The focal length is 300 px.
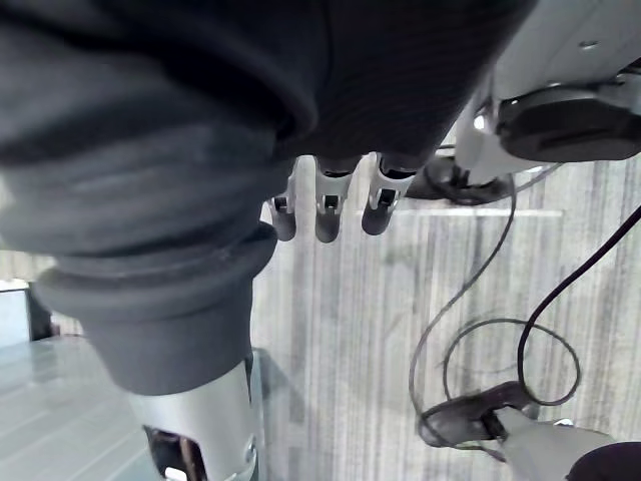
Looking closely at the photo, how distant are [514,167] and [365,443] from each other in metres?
0.569

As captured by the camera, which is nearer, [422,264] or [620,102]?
[620,102]

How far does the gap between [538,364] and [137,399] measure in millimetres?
670

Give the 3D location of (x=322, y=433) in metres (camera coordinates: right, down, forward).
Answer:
(0.020, 0.372, 0.627)

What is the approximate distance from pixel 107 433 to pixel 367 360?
0.425 meters

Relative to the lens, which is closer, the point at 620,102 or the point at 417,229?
the point at 620,102

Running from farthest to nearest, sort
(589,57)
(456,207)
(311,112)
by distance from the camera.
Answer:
1. (456,207)
2. (589,57)
3. (311,112)

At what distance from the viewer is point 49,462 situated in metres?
0.304

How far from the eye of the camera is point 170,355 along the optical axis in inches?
2.60

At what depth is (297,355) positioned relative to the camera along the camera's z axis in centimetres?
62.1

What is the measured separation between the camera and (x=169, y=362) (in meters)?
0.067

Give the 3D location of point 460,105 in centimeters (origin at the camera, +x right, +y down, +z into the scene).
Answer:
(3.7, -3.7, 7.5)

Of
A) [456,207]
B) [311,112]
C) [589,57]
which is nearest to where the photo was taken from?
[311,112]

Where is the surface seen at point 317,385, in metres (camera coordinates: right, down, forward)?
(0.012, 0.270, 0.619)

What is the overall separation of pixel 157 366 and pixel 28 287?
835 mm

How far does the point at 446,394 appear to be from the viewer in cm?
57.7

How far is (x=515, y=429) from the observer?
17.72 inches

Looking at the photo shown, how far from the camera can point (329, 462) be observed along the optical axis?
0.630 meters

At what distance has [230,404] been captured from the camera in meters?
0.079

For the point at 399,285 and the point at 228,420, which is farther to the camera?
the point at 399,285

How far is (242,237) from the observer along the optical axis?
0.221 ft

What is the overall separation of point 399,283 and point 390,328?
90mm
